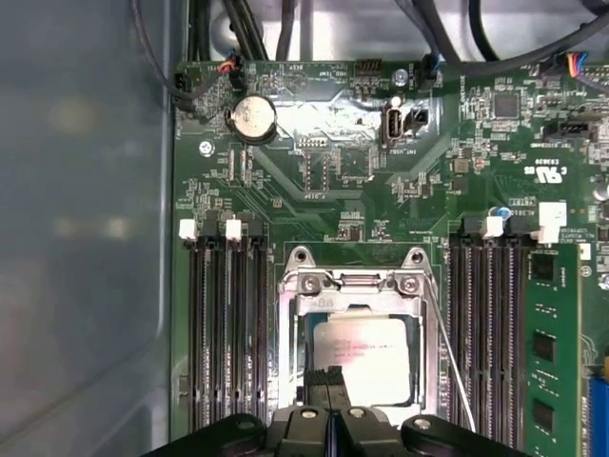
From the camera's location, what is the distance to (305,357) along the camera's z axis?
0.577ft

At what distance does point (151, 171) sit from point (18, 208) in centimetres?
8.1

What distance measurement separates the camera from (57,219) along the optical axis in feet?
0.339

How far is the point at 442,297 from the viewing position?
0.179 meters

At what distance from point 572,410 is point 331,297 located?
10.6 centimetres

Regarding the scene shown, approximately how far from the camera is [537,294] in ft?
0.548

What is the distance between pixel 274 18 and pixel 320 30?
0.086 feet

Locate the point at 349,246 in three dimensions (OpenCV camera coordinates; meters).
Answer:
(0.023, 0.007, 0.182)

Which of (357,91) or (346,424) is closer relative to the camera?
(346,424)

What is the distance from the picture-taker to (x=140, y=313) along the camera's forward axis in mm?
156

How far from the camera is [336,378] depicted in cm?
14.5

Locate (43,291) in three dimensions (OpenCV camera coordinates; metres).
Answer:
(-0.068, 0.016, 0.098)

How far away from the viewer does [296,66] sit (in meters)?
0.185

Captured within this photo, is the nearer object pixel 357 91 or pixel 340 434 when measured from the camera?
pixel 340 434

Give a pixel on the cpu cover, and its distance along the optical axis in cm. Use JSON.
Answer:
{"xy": [354, 303], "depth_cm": 17.5}

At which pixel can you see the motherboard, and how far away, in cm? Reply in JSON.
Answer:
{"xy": [314, 170], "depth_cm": 18.3}

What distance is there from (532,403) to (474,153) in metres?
0.118

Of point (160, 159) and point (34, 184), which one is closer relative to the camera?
point (34, 184)

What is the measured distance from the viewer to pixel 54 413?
0.103 metres
